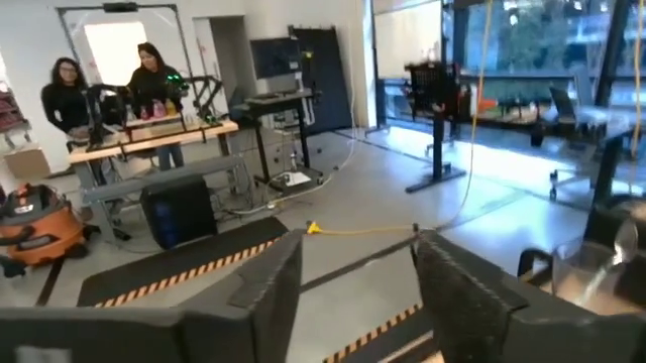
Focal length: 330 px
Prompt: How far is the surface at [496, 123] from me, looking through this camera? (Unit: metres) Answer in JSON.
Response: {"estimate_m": 2.15}

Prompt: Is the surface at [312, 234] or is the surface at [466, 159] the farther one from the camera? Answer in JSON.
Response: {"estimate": "surface at [466, 159]"}

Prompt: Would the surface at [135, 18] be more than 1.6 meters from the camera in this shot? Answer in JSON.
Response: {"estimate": true}

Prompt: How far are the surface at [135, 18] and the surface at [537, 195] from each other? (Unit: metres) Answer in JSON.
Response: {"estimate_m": 4.74}

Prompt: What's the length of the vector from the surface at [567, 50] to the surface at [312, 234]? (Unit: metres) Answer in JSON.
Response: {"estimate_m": 2.90}

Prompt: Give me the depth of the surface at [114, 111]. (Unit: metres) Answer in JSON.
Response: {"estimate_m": 2.82}

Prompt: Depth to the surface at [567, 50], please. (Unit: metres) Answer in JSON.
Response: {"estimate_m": 3.01}

